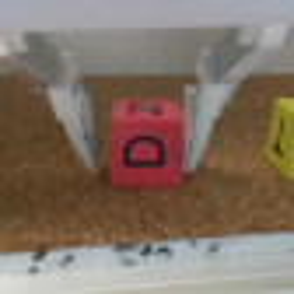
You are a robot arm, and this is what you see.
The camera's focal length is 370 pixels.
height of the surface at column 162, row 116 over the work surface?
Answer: 35 millimeters.
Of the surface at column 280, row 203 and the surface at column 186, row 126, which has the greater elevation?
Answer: The surface at column 186, row 126.
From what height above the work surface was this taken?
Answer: 87 millimeters.
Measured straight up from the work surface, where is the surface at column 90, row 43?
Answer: 33 millimeters.
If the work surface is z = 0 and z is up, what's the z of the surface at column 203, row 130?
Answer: 32 millimeters.
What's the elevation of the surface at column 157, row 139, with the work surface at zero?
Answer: 25 millimeters.
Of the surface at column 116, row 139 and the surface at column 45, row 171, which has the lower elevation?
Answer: The surface at column 45, row 171.
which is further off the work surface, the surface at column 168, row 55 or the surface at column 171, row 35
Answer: The surface at column 171, row 35.
